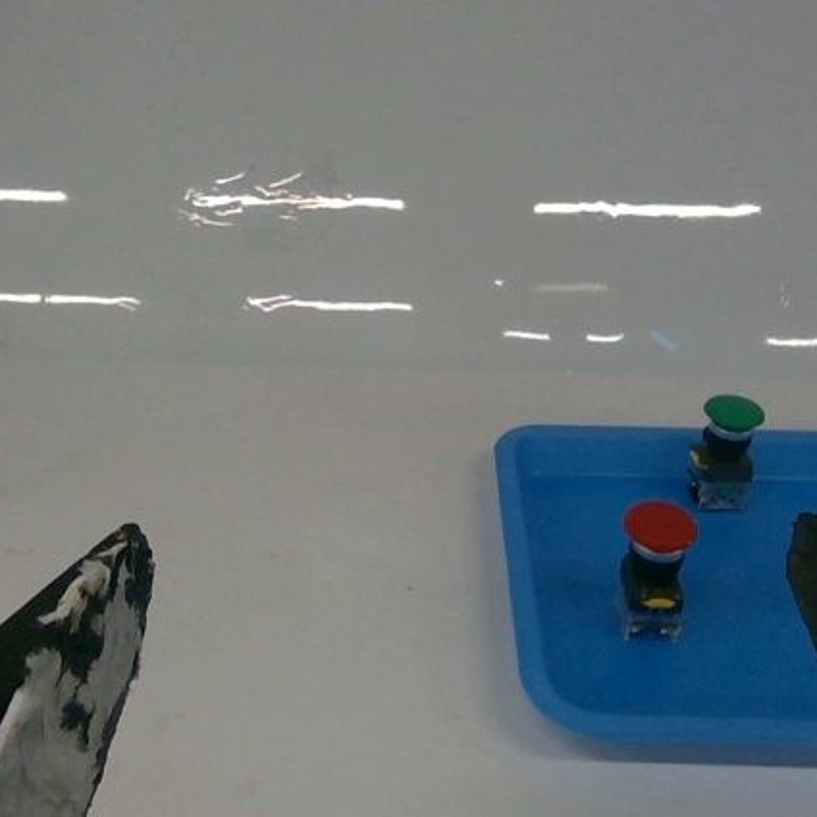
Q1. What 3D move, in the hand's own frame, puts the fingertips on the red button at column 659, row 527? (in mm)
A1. right by 127 millimetres, down by 206 millimetres, forward by 232 millimetres

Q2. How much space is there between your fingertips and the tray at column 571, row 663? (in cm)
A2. 35.5 centimetres

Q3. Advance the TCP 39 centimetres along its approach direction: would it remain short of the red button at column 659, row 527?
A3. no

